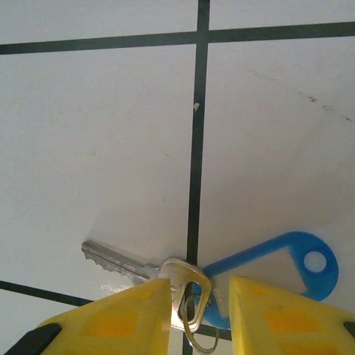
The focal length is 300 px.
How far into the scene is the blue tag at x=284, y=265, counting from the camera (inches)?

Around 3.7 inches

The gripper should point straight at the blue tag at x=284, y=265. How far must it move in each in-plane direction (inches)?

Right 1.1 inches, up 0.2 inches

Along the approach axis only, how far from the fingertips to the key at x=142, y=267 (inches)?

Around 0.6 inches

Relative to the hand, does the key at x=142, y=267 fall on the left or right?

Left

